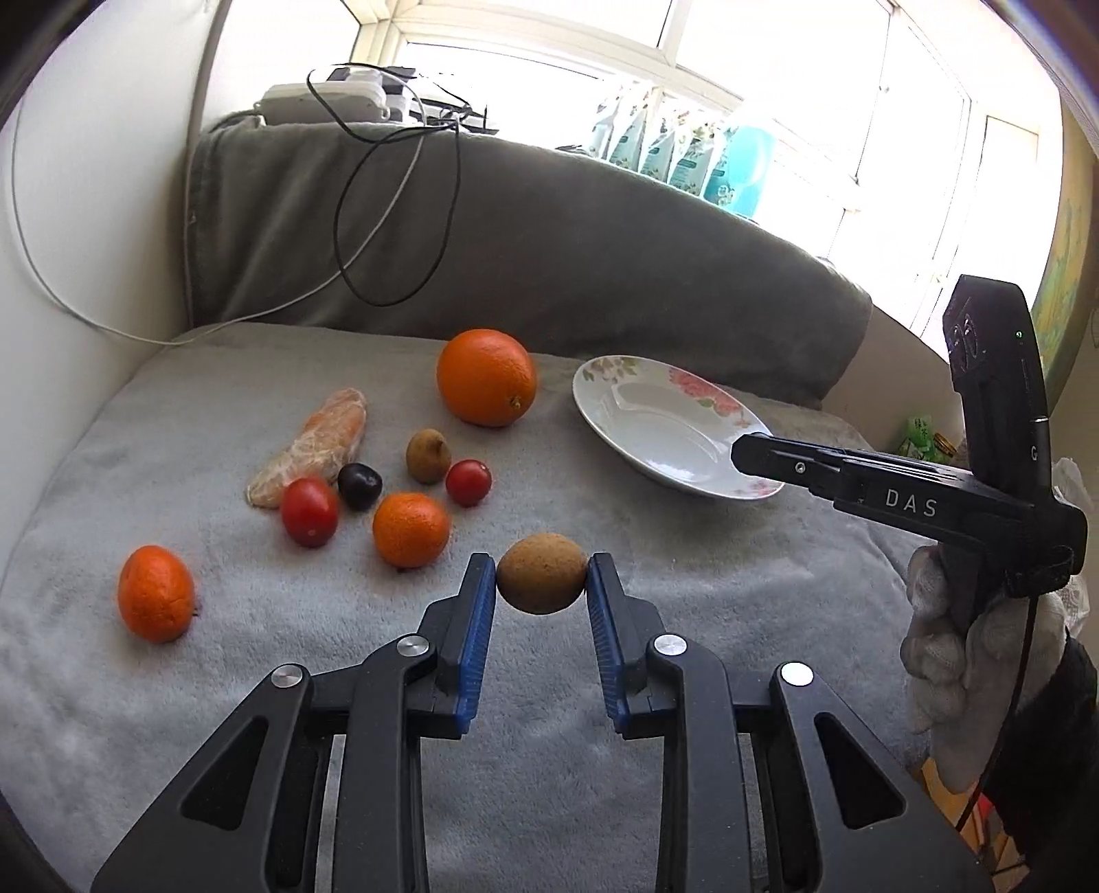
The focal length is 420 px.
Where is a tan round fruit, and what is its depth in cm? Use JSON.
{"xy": [543, 571], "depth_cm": 11.5}
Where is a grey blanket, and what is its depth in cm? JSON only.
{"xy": [540, 801], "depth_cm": 11.3}
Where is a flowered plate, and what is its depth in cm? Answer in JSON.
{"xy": [673, 423], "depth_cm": 34.2}
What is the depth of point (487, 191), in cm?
30.5
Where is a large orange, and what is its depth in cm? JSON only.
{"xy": [486, 376], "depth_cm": 24.9}
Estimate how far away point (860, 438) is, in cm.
46.6
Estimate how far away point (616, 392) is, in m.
0.34
